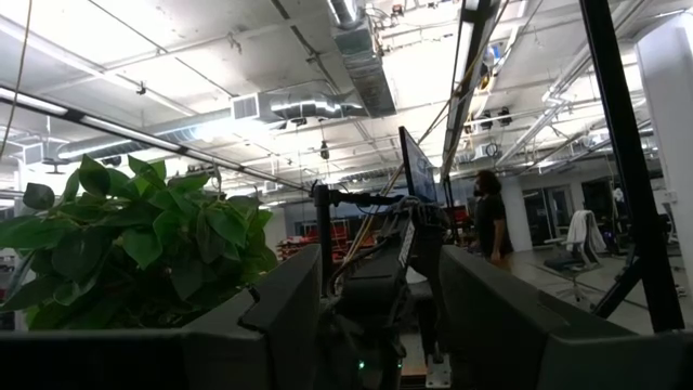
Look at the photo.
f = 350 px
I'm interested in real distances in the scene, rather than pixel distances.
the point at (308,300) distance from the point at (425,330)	95 centimeters
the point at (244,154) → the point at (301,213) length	122 centimeters
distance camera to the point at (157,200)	27 centimeters
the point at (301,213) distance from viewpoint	535 centimeters
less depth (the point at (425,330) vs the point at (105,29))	The point at (425,330)
